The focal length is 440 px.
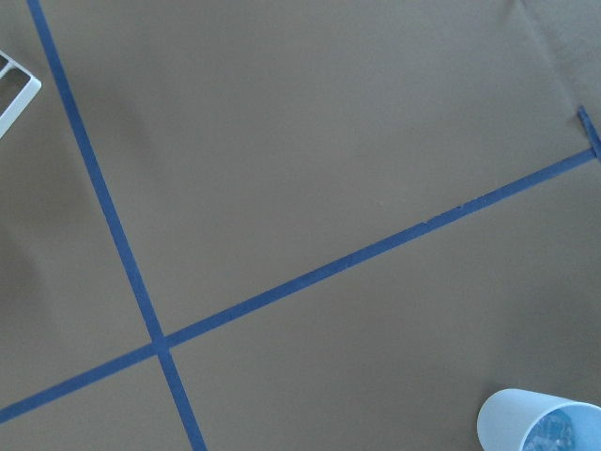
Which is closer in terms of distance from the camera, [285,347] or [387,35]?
[285,347]

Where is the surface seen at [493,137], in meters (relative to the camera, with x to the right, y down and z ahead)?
(0.166, -0.078, 0.376)

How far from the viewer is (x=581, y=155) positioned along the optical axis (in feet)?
1.234

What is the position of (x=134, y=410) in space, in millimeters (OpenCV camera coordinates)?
(-129, 141, 339)

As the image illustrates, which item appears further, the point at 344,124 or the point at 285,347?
the point at 344,124

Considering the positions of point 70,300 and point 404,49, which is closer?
point 70,300

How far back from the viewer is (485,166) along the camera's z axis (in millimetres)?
372

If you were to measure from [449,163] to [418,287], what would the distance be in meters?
0.109

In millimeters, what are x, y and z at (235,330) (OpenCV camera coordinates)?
(-53, 82, 349)

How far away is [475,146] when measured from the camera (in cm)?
37.5

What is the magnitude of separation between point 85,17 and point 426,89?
0.996 feet

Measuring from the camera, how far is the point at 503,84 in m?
0.383

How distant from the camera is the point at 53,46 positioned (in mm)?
375

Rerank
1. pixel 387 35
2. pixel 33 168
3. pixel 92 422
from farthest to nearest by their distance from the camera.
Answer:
pixel 387 35 → pixel 33 168 → pixel 92 422

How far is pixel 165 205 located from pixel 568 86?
364 millimetres

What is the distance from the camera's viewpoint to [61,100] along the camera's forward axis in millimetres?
369

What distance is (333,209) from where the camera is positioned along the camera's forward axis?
364 millimetres

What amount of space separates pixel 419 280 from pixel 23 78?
1.225 ft

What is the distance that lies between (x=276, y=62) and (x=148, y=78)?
0.362 feet

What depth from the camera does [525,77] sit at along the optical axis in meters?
0.384

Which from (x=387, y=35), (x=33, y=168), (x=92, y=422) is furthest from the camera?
(x=387, y=35)

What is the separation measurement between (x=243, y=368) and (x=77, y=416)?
0.133 metres

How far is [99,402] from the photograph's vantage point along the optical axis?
0.339 metres
